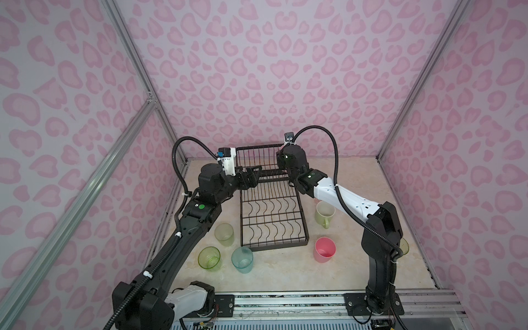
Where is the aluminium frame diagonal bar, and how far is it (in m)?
(149, 106), 0.886 m
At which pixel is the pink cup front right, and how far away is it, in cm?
(325, 248), 85.9 cm
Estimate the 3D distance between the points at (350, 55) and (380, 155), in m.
0.630
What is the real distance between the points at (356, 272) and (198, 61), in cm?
108.4
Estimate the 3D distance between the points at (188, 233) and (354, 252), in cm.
70.9
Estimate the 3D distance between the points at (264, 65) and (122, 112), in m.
0.589
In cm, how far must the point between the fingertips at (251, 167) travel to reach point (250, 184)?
9.6
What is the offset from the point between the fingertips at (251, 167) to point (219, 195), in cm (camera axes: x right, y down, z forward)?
-7.8, 8.7, -14.5
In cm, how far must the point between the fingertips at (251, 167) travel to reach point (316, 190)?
25.6
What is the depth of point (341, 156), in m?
1.266
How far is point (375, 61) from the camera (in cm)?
85.9
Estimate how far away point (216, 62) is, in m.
0.861
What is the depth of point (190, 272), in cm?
83.4
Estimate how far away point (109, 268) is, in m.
0.719
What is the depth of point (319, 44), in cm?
82.1
